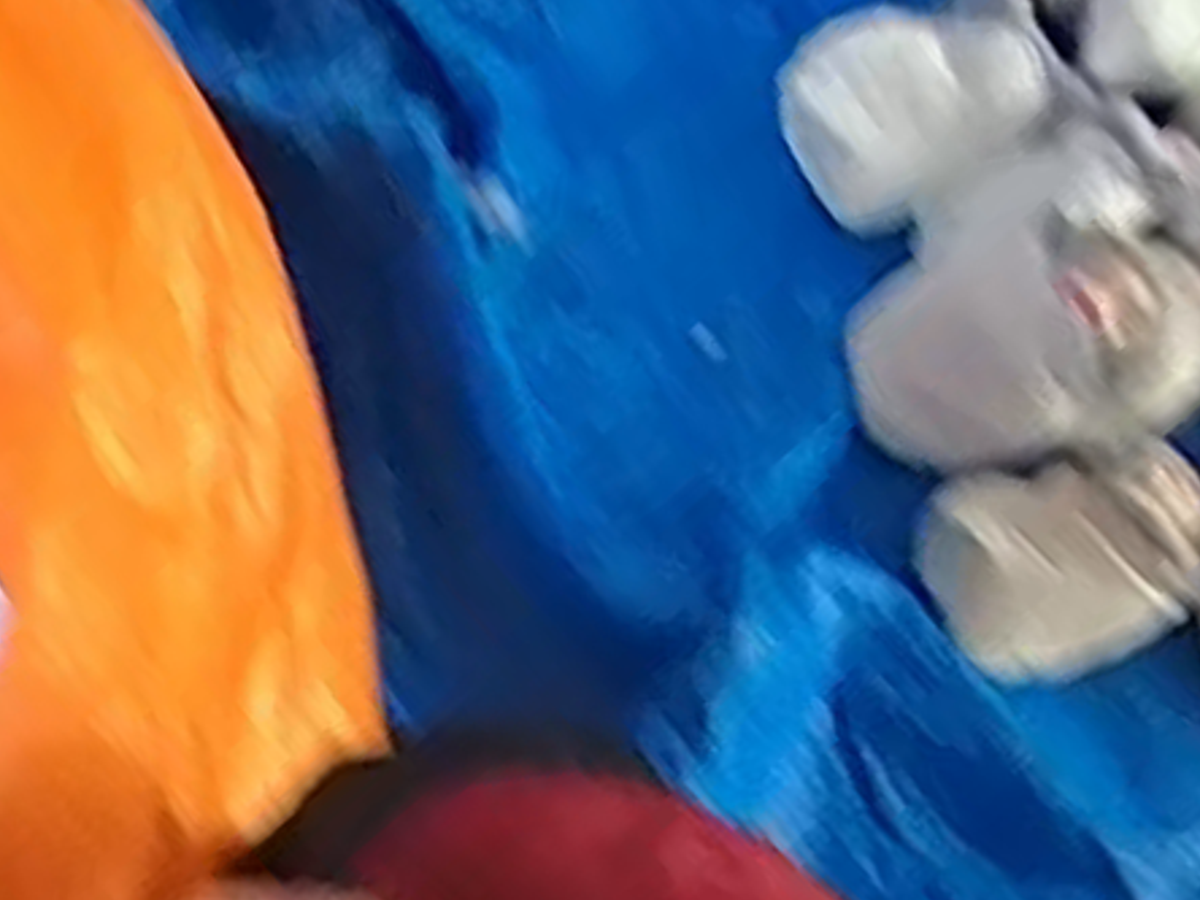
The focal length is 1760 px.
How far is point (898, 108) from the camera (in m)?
1.13
